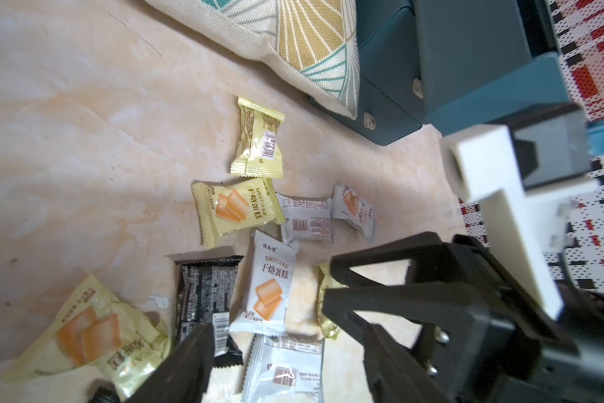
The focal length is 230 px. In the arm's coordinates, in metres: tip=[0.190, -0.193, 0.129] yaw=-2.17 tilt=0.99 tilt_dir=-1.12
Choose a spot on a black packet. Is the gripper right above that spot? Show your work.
Black packet: at (206, 277)
Where the gripper would land: (202, 317)
Gap right in the picture ≈ 0.000 m
Gap up in the picture ≈ 0.027 m
Picture right, in the arm's axes = (cos(yaw), sin(yaw)) = (cos(-2.17), sin(-2.17)) = (-0.564, -0.826)
Picture up, in the arm's axes = (-sin(yaw), cos(yaw)) = (0.826, -0.564)
Move = gap right × picture right + gap up × picture up = 0.000 × (-0.564, -0.826) + 0.027 × (0.826, -0.564) = (0.022, -0.015) m
Target = tip + move = (0.190, -0.193) + (0.022, -0.015) = (0.212, -0.208) m
Distance to move = √(0.022² + (-0.015)²) = 0.027 m
Lined up (within 0.02 m)? 0.027 ≥ 0.02, so no
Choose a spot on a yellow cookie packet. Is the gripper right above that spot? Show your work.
Yellow cookie packet: at (243, 205)
Where the gripper would land: (202, 317)
Gap right in the picture ≈ 0.027 m
Gap up in the picture ≈ 0.088 m
Picture right, in the arm's axes = (cos(yaw), sin(yaw)) = (cos(-2.17), sin(-2.17)) = (-0.564, -0.826)
Picture up, in the arm's axes = (-sin(yaw), cos(yaw)) = (0.826, -0.564)
Move = gap right × picture right + gap up × picture up = 0.027 × (-0.564, -0.826) + 0.088 × (0.826, -0.564) = (0.057, -0.072) m
Target = tip + move = (0.190, -0.193) + (0.057, -0.072) = (0.247, -0.265) m
Distance to move = √(0.057² + (-0.072)²) = 0.092 m
Lined up (within 0.02 m)? 0.092 ≥ 0.02, so no
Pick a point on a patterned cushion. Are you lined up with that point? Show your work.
Patterned cushion: at (298, 35)
Where the gripper would land: (202, 317)
Gap right in the picture ≈ 0.028 m
Gap up in the picture ≈ 0.206 m
Picture right, in the arm's axes = (cos(yaw), sin(yaw)) = (cos(-2.17), sin(-2.17)) = (-0.564, -0.826)
Picture up, in the arm's axes = (-sin(yaw), cos(yaw)) = (0.826, -0.564)
Move = gap right × picture right + gap up × picture up = 0.028 × (-0.564, -0.826) + 0.206 × (0.826, -0.564) = (0.154, -0.139) m
Target = tip + move = (0.190, -0.193) + (0.154, -0.139) = (0.344, -0.332) m
Distance to move = √(0.154² + (-0.139)²) = 0.207 m
Lined up (within 0.02 m)? 0.207 ≥ 0.02, so no
